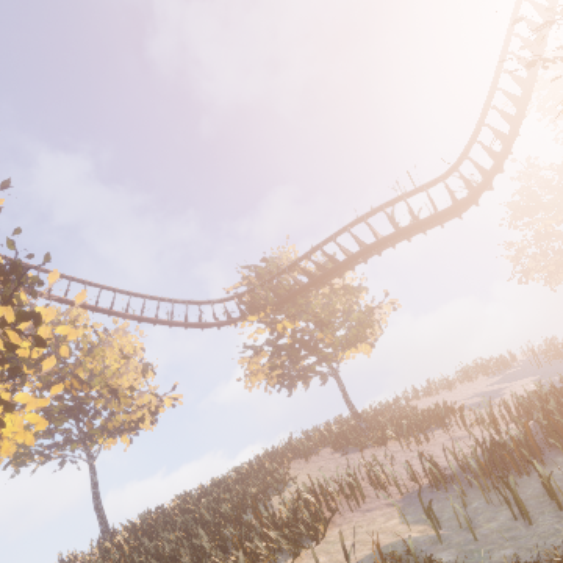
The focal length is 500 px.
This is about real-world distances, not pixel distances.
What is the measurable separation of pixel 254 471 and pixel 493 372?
20287mm

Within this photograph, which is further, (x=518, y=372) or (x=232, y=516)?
(x=518, y=372)

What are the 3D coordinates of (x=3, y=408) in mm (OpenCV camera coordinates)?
(-9142, 4192, 15326)

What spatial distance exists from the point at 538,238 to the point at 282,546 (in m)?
45.2

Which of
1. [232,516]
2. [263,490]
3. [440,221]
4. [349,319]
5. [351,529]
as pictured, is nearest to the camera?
[351,529]

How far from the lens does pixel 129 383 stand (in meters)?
27.3

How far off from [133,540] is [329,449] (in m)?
11.8

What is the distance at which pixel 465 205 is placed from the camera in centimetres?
2197

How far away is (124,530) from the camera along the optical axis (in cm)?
2558

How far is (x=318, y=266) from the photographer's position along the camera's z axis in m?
25.6

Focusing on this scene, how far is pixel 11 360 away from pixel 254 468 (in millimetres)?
17491

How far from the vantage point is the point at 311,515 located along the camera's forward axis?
16223 mm

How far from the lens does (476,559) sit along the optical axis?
9.54m

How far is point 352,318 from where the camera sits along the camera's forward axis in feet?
87.5

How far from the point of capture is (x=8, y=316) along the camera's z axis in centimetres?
1272

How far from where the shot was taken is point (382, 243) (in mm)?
23144

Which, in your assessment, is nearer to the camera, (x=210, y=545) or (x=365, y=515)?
(x=365, y=515)

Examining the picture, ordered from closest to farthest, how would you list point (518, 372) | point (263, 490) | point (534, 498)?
point (534, 498) → point (263, 490) → point (518, 372)

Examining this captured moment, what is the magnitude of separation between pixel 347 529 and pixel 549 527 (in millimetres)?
6243

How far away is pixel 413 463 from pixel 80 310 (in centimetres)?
2138

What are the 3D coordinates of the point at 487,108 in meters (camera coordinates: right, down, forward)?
(8.44, -7.27, 22.43)

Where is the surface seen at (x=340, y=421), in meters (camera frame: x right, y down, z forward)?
(3.64, 9.41, 34.39)
